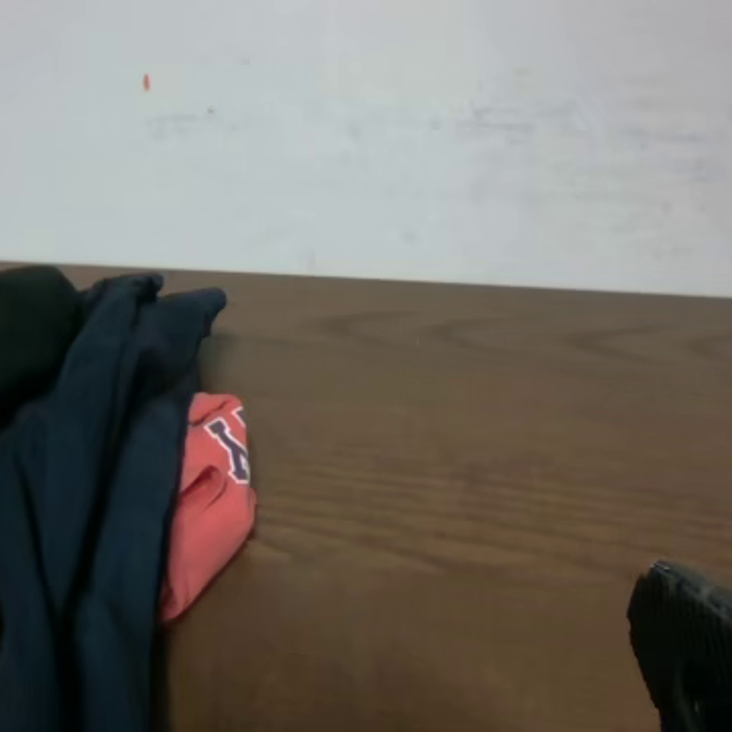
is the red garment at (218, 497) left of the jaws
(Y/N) Y
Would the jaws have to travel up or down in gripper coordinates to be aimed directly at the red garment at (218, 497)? down
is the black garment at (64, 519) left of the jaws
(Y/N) Y
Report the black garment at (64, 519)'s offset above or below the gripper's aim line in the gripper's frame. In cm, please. down by 8.6 centimeters
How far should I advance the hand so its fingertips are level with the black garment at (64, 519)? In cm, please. roughly 12.3 centimeters
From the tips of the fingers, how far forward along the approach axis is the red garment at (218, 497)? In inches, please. roughly 7.3 inches
